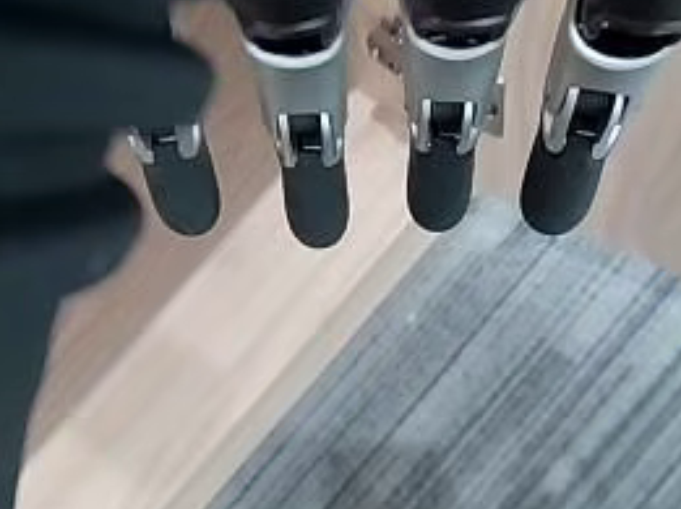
> need distance point (601, 144) to point (546, 270)
Give it in inches.
~21.3 in.
> need distance point (643, 22) to point (405, 356)
Give it in inches.
~22.5 in.
> need distance point (679, 332) to point (335, 447)
Give it in inches.
~10.9 in.
> Guess how far point (405, 356) is from the lens. Give it in inches.
~26.8 in.
